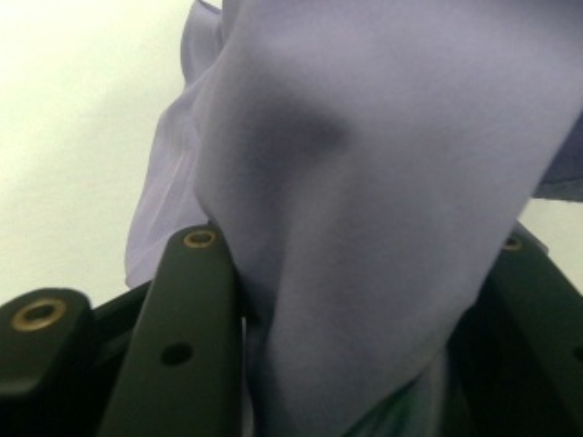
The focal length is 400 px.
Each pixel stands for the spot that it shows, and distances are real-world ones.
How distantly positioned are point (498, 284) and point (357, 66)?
44mm

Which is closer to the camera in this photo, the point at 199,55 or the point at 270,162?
the point at 270,162

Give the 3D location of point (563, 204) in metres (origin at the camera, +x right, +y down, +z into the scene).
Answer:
(0.131, -0.007, 0.184)

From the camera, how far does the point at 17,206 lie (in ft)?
0.54

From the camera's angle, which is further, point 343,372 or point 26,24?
point 26,24

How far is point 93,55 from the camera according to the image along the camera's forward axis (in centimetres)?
18.6

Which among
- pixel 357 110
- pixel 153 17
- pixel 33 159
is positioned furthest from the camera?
pixel 153 17

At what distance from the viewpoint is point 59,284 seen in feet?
0.51

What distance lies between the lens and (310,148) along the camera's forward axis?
0.06 m

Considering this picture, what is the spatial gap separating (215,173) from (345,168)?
2.7 centimetres

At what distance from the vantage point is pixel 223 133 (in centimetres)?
7.1

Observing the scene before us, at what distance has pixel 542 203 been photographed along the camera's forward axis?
183 mm

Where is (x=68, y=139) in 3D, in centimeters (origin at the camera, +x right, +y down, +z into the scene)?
(-9.7, -3.4, 17.4)

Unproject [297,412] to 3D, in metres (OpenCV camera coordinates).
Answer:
(0.001, 0.035, 0.071)

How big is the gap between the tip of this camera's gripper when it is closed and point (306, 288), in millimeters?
45

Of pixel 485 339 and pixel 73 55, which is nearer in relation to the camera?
pixel 485 339

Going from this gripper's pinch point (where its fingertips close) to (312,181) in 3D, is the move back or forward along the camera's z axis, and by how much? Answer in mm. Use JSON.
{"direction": "back", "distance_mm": 43}

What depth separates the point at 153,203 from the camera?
0.533 ft

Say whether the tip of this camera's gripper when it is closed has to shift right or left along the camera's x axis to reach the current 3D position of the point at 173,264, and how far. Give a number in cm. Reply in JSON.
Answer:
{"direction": "left", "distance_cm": 3.0}

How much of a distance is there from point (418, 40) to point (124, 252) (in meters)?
0.14

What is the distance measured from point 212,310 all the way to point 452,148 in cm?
4.5

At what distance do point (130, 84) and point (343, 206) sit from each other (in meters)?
0.16

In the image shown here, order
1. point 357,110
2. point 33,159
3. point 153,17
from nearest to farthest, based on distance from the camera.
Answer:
point 357,110, point 33,159, point 153,17

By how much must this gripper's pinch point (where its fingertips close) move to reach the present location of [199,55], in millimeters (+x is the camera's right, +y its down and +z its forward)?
(-51, -72, 79)

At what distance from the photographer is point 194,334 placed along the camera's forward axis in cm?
5.9

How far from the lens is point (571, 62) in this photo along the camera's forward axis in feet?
0.19

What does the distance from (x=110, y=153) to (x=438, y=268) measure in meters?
0.15
